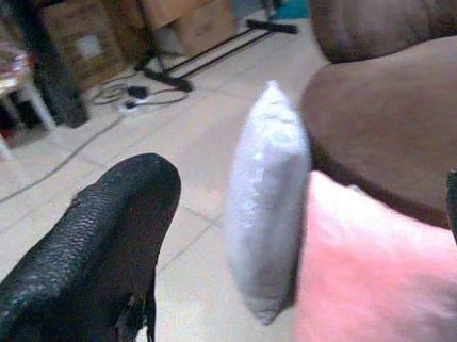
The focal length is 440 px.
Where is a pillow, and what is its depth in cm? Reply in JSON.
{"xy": [268, 179], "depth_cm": 72.3}
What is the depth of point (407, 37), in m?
0.907
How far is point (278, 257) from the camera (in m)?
0.787
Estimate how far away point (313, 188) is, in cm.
66.2
